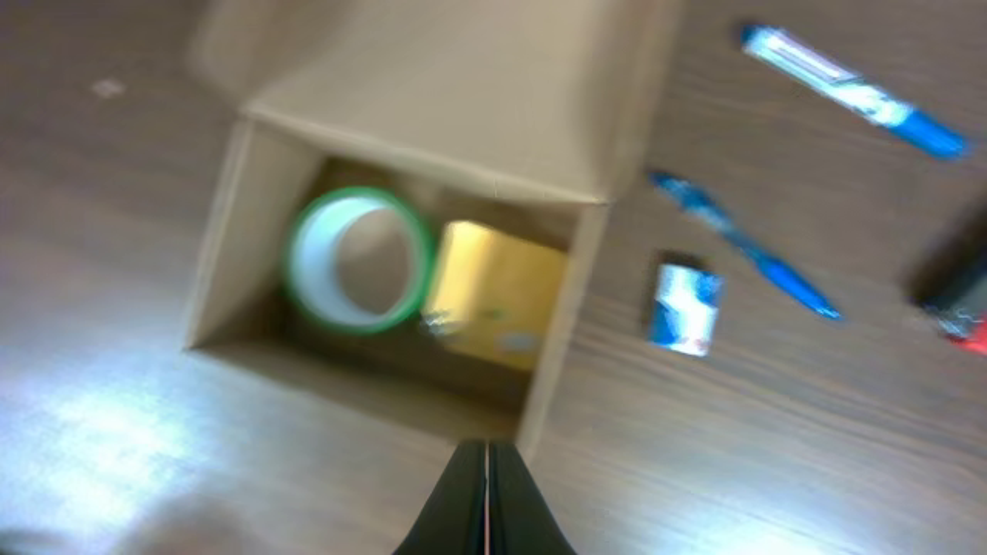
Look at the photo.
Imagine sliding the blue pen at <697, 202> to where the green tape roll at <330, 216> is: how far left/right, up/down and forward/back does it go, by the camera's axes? 9.3 inches left, then 0.4 inches down, then 0.0 inches back
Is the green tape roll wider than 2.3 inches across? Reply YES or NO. YES
